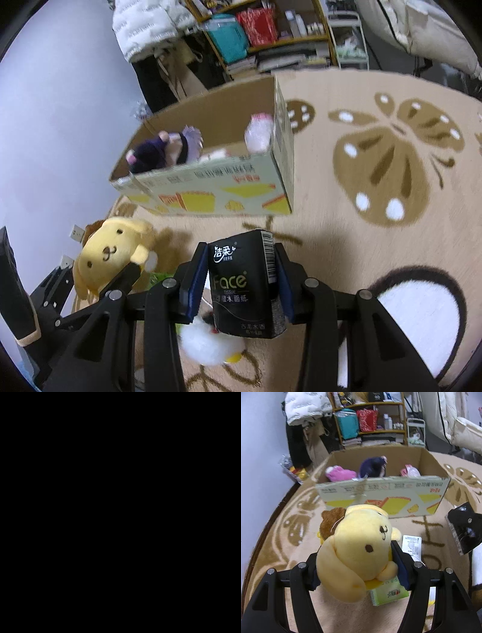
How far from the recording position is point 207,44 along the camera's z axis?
35.44 inches

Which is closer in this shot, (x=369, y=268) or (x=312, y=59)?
(x=369, y=268)

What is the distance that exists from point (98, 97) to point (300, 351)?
139.0cm

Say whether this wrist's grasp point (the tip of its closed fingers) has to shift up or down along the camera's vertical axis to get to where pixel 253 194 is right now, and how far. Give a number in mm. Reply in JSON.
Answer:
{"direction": "up", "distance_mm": 42}

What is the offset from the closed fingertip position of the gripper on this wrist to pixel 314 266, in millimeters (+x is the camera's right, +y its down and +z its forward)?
(76, 32, 44)

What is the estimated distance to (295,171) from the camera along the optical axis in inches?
9.52

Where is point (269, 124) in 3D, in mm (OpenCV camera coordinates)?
(39, -100, 231)

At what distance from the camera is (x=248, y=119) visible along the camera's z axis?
0.872 ft

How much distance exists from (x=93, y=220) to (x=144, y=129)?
994 millimetres

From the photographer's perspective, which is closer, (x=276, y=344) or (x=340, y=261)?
(x=276, y=344)

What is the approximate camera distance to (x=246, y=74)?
96.8 centimetres

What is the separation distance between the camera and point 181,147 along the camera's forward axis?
21.8 centimetres

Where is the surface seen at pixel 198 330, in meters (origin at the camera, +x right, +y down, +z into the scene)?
(-0.038, 0.118, 0.135)

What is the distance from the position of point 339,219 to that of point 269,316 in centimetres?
14.7

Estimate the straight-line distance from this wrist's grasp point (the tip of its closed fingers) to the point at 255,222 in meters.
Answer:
0.104

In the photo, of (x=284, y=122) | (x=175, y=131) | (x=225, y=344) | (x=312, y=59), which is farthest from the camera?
(x=312, y=59)

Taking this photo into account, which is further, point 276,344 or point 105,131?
point 105,131

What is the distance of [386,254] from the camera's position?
144mm

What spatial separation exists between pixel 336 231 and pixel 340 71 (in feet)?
1.466

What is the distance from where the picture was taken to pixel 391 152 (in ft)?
0.631

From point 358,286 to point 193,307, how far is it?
0.160 meters

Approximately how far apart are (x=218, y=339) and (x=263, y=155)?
0.161m

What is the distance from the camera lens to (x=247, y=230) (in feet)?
0.752

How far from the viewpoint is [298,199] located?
221 mm

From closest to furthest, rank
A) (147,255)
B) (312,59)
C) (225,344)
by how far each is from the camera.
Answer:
(225,344) → (147,255) → (312,59)

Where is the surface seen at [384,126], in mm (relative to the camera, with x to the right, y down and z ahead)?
(232, -118, 215)

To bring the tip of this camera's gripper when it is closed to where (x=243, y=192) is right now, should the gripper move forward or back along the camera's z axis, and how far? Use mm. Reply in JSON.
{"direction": "forward", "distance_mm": 56}
